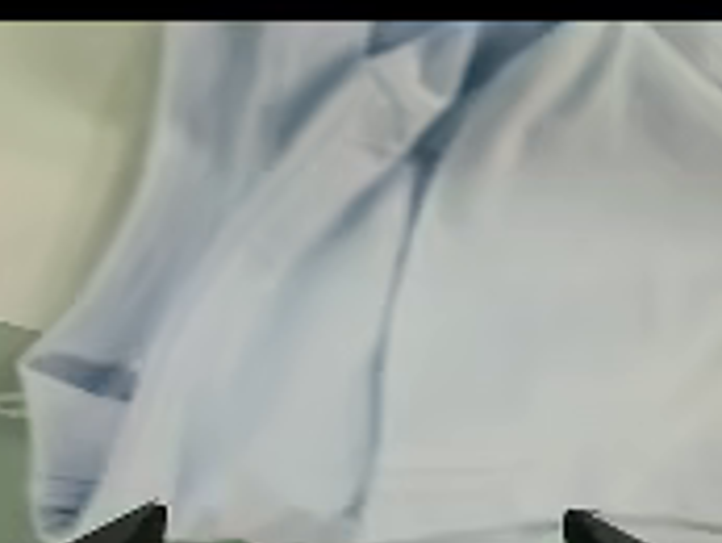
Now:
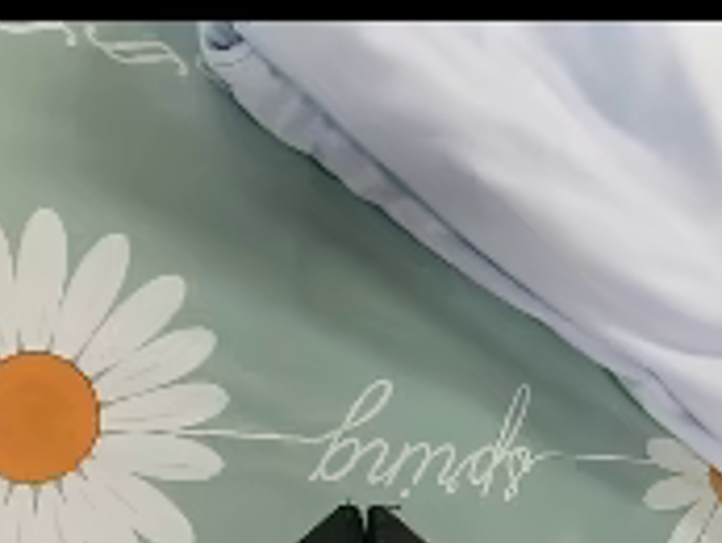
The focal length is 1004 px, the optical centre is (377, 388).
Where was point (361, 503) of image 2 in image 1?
out of view
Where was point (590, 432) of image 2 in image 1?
out of view
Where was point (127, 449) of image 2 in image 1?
out of view
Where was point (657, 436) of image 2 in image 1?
out of view
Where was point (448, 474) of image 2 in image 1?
out of view
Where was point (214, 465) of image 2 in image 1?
out of view
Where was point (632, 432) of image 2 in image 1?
out of view
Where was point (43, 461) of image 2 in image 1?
out of view
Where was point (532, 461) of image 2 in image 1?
out of view
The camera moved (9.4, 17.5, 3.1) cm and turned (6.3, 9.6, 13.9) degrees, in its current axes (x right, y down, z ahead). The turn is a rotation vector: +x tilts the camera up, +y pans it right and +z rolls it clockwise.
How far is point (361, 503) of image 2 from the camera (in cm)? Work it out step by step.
In image 1: out of view, so can't triangulate
Depth ≈ 34.7 cm
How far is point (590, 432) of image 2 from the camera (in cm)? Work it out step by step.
In image 1: out of view, so can't triangulate
Depth ≈ 40.5 cm
